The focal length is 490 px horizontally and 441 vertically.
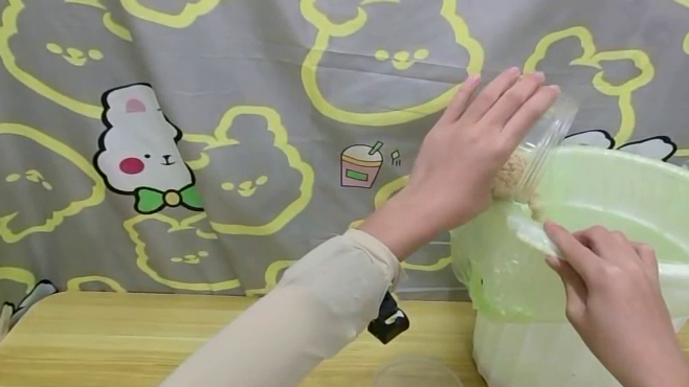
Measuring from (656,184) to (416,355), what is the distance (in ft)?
1.25

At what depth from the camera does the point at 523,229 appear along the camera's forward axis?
418mm

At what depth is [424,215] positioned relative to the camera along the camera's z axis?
36.4 cm

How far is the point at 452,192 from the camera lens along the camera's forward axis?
1.207ft

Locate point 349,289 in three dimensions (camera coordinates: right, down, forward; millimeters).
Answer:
(4, 73, 328)

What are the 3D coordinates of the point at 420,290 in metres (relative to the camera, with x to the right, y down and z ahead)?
(0.118, 0.168, 0.737)

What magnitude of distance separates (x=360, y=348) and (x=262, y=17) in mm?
480

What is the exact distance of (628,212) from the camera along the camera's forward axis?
0.58m

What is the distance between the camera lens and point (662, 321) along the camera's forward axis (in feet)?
1.06

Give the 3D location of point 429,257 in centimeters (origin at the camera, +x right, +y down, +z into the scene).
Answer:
(12.6, 10.5, 70.5)

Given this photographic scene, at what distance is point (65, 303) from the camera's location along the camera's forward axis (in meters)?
0.72

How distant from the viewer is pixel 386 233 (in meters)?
0.36

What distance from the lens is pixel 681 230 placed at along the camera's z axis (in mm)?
533

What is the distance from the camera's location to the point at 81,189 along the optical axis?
660mm

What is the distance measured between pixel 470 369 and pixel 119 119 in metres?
0.56

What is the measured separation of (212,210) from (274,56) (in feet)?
0.74
